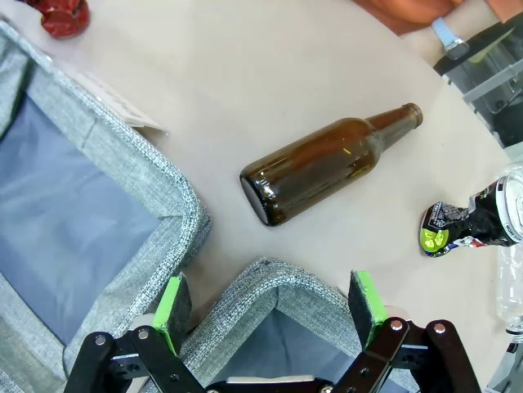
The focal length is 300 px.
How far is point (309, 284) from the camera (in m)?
0.171
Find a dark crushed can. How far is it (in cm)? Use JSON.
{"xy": [491, 220], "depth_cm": 18.6}
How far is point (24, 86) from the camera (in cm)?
22.2
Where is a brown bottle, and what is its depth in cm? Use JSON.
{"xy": [297, 176], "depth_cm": 22.2}
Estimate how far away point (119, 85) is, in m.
0.260
